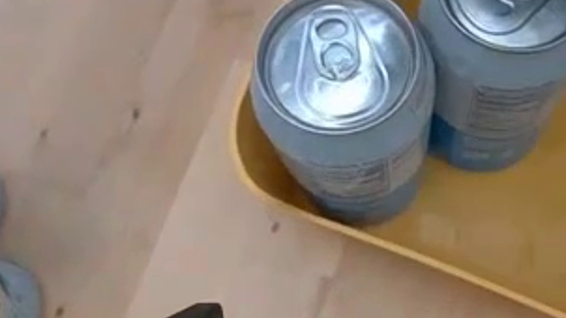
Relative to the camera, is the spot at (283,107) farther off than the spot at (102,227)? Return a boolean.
False
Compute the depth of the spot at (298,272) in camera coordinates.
Around 310 mm.
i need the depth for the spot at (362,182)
Around 229 mm.
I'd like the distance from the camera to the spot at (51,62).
Around 374 mm.
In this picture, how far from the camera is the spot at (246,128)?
Around 259 mm.
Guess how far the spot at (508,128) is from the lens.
Around 241 mm.
